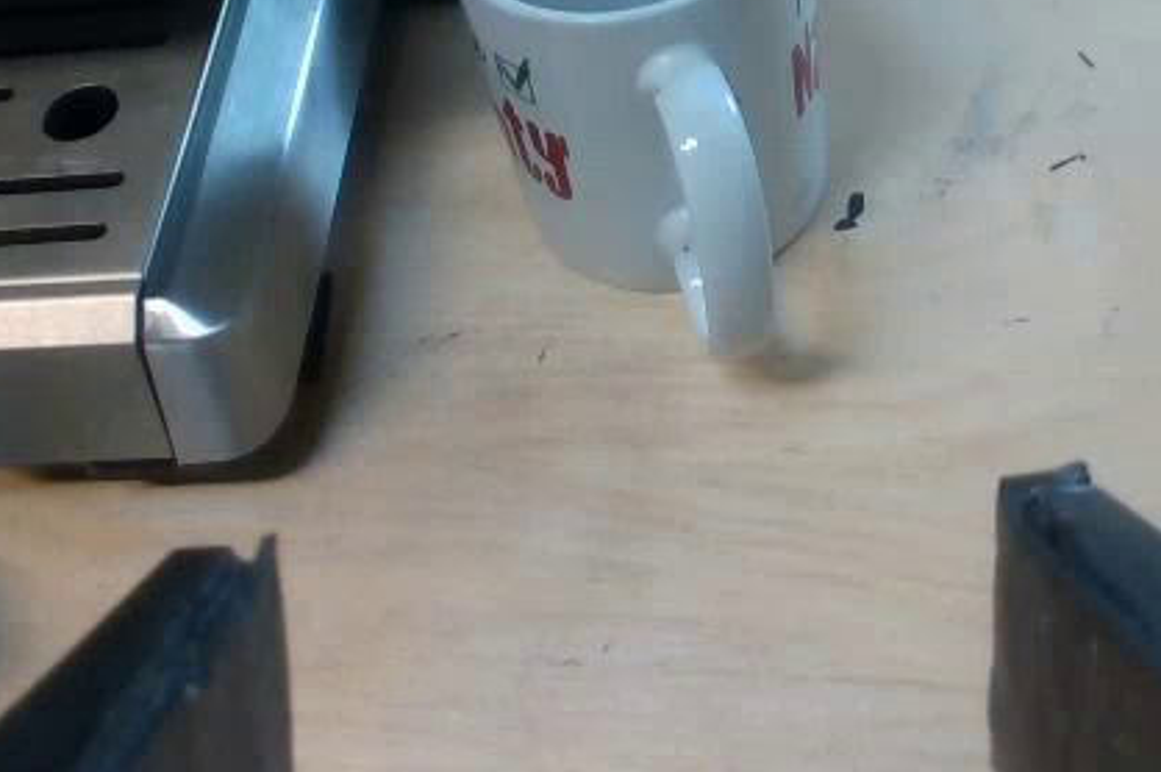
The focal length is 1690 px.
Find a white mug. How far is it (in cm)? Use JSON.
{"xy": [634, 43], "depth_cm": 35.7}
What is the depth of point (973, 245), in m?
0.42
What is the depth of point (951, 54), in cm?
46.3
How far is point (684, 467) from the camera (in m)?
0.39
